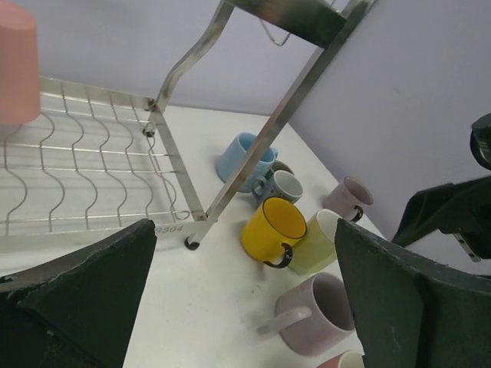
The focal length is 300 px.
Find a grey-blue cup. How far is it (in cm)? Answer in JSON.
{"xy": [284, 185], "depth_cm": 58.7}
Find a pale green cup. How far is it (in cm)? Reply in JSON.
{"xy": [314, 252], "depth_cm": 50.7}
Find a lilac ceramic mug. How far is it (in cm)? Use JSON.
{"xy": [312, 320], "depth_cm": 40.9}
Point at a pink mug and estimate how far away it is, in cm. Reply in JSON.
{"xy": [19, 68], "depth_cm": 36.0}
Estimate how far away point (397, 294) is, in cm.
8.7
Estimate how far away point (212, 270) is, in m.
0.46
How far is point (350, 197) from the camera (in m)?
0.69
